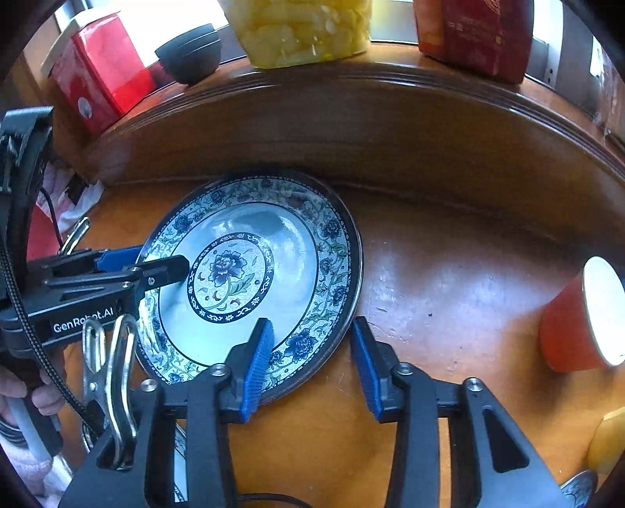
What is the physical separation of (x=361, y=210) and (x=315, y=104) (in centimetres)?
8.5

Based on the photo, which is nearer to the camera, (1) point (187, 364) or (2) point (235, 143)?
(1) point (187, 364)

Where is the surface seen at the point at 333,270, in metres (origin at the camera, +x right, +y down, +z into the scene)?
(0.011, 0.005, 0.132)

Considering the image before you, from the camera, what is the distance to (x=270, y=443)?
0.11 meters

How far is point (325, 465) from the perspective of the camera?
0.10 metres

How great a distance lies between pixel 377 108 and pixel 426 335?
14.5cm

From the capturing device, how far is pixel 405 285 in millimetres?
139

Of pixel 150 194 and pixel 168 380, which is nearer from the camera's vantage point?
pixel 168 380

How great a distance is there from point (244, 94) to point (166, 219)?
0.397 feet

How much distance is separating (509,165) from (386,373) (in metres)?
0.16

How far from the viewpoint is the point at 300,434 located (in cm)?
11.0

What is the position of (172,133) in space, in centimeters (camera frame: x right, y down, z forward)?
(-15.1, -13.8, 19.9)

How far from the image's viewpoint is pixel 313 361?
0.352 feet

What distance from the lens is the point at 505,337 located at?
0.11m

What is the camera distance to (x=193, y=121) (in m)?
0.18

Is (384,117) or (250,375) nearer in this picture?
(250,375)

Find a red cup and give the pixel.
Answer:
(577,320)

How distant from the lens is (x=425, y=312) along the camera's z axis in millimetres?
129

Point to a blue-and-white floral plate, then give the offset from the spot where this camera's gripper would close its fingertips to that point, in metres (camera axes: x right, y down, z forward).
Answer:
[234, 269], offset (-0.054, -0.032, 0.026)
